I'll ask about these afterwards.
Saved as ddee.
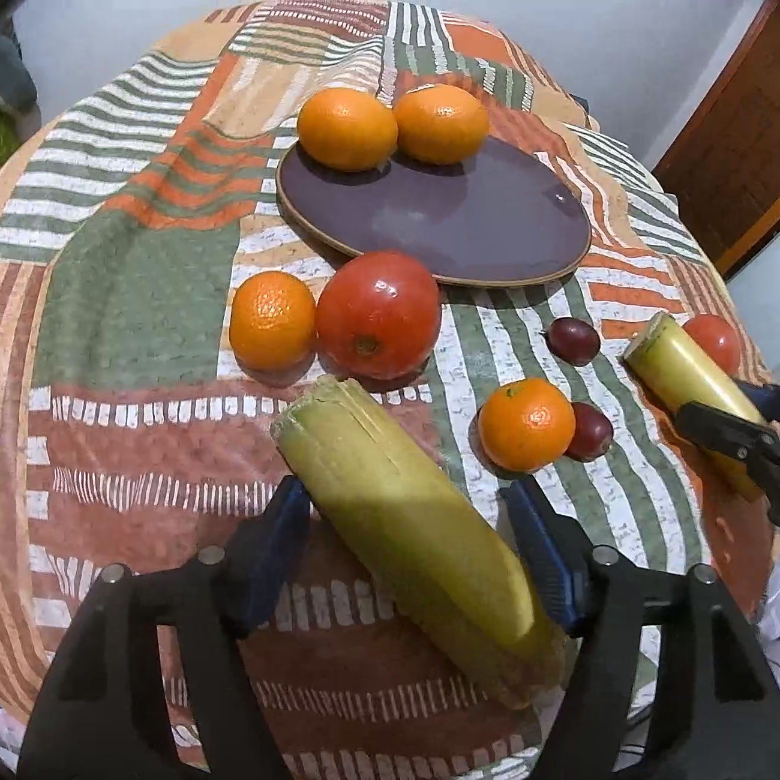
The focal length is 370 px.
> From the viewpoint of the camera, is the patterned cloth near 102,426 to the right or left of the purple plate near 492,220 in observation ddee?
left
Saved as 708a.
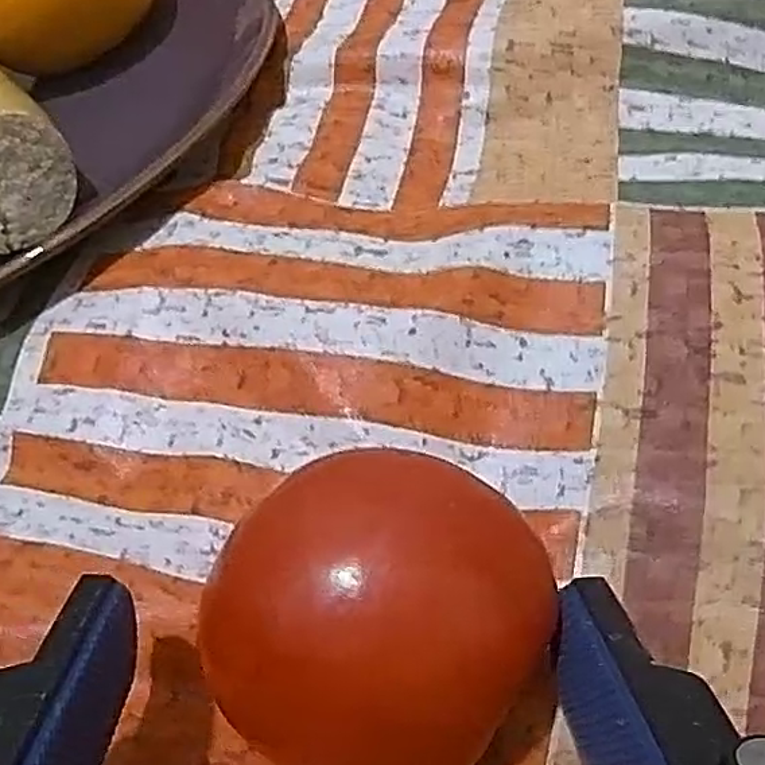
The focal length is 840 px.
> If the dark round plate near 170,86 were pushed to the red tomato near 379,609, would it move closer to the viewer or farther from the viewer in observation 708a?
closer
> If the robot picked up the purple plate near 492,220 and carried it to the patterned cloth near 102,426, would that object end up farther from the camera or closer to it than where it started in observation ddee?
closer
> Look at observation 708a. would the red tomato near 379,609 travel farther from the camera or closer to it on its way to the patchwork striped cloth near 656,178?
farther
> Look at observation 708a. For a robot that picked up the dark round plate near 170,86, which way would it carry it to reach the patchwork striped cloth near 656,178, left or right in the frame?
right
